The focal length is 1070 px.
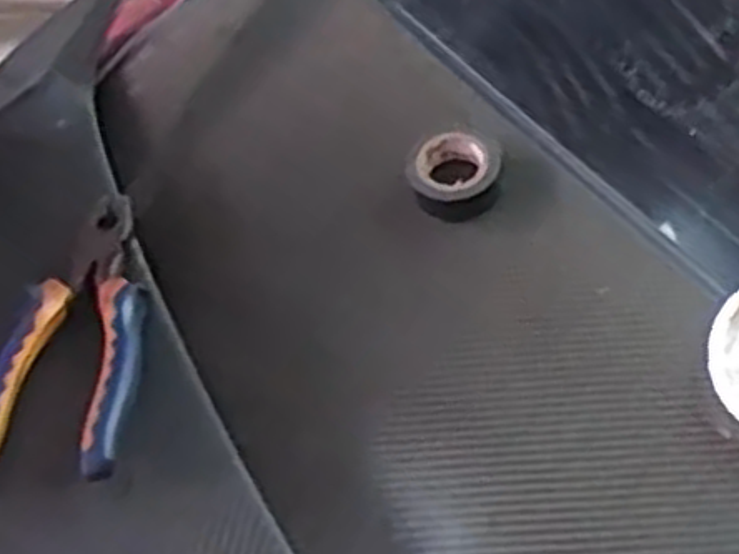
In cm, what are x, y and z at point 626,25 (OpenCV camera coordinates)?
(17.0, -16.6, 68.1)

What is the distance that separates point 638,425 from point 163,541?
23.6cm

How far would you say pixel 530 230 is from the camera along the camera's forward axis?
0.60 metres

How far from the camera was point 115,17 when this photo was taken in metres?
0.77

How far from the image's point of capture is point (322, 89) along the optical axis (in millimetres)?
683

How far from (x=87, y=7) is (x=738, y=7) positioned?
0.45 metres

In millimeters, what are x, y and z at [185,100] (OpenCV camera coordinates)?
(-117, -114, 687)

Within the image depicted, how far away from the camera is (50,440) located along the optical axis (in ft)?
1.73

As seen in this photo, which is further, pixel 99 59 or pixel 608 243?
pixel 99 59

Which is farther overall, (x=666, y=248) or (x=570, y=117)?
(x=570, y=117)

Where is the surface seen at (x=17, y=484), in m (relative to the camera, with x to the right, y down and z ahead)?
(-0.159, 0.094, 0.512)

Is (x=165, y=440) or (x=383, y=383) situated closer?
(x=165, y=440)

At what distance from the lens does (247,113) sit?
682mm

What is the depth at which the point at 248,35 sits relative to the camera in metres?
0.71

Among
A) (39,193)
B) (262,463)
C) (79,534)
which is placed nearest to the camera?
(79,534)

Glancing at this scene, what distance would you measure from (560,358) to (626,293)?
0.169 feet

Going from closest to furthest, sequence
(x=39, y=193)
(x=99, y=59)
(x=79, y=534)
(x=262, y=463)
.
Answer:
(x=79, y=534)
(x=262, y=463)
(x=39, y=193)
(x=99, y=59)

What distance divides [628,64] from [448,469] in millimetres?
291

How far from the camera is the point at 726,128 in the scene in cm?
62.4

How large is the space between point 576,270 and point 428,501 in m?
0.15

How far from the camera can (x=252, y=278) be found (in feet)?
2.05

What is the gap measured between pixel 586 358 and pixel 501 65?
0.781 feet

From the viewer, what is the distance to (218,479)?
1.668 ft
